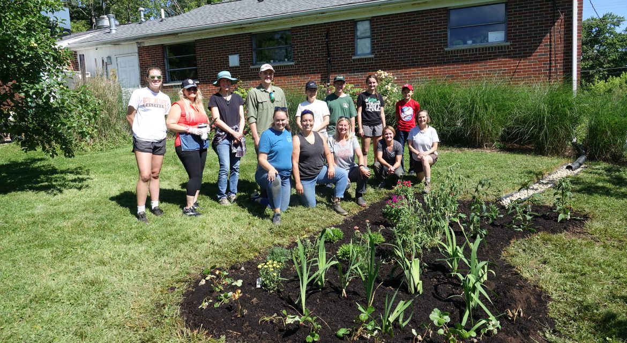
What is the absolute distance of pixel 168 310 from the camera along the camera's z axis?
10.1ft

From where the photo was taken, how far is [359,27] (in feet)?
44.1

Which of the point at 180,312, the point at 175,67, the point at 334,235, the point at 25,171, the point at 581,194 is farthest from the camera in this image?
the point at 175,67

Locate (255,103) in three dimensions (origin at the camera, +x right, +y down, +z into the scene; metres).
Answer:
(-0.76, -0.89, 5.64)

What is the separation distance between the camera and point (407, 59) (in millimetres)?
12797

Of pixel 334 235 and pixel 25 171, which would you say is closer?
pixel 334 235

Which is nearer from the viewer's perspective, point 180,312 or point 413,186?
point 180,312

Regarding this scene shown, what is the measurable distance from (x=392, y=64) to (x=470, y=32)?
92.0 inches

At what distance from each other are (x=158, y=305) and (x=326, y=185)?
3.47 m

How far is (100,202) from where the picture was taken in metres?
5.73

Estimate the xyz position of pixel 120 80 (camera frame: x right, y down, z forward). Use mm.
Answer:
(-7995, -3792, 17781)

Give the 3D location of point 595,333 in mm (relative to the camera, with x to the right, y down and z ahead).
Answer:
(1819, 1045, 2762)

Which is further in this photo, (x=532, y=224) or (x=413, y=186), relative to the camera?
(x=413, y=186)

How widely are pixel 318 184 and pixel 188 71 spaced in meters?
12.9

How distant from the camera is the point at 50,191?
632cm

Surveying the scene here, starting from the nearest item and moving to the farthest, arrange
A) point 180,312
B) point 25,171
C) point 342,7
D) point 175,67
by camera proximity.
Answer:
point 180,312 < point 25,171 < point 342,7 < point 175,67

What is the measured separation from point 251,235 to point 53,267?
1.80m

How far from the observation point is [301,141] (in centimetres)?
526

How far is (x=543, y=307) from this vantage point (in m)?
3.08

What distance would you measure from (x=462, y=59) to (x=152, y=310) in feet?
37.1

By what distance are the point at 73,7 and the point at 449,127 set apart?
38.6 m

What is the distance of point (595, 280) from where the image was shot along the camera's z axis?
3422 millimetres

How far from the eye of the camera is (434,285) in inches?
130
